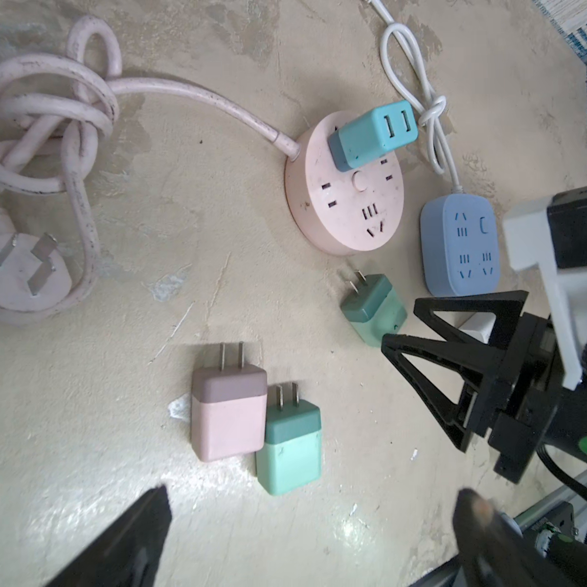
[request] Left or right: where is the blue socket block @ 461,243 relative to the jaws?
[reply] right
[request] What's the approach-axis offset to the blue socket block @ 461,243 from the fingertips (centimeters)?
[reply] 24.0
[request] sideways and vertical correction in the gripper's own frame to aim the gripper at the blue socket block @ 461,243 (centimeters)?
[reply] right 14.9 and down 2.3
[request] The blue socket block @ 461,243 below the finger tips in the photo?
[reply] no
